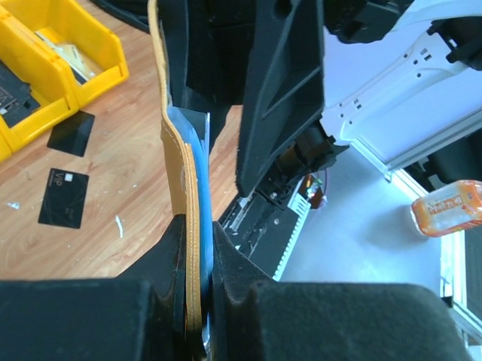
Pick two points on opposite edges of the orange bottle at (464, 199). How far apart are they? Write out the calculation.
Actual size ≈ 10.4 cm
Edges: (458, 181), (473, 226)
Size in pixels = √((473 − 458)² + (226 − 181)²) = 47 px
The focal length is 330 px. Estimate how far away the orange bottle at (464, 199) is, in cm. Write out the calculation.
Depth = focal length × actual size ÷ size in pixels = 330 × 10.4 ÷ 47 = 73.0 cm
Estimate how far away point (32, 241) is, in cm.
40.3
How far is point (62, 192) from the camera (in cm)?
44.8
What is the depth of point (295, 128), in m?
0.171
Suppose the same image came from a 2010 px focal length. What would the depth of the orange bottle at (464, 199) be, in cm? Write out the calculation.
Depth = focal length × actual size ÷ size in pixels = 2010 × 10.4 ÷ 47 = 444.8 cm
